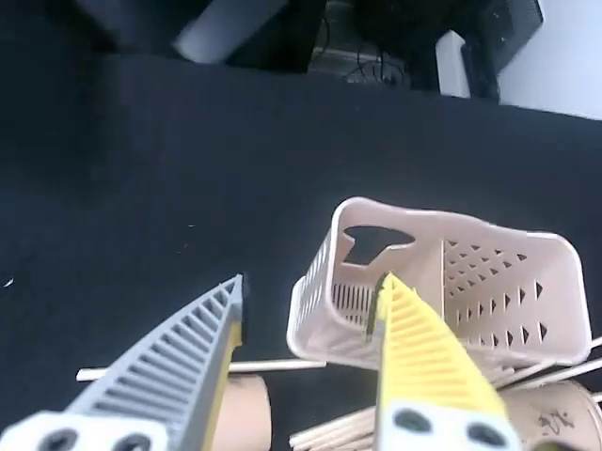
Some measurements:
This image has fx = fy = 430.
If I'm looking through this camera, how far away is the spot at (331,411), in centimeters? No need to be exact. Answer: 35 cm.
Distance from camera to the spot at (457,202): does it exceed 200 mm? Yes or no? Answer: Yes.
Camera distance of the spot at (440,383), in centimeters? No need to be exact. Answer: 9 cm.
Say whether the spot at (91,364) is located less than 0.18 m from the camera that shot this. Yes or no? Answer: No.
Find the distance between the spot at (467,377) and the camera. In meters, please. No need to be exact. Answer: 0.09 m.
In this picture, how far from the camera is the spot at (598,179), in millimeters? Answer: 490 mm.
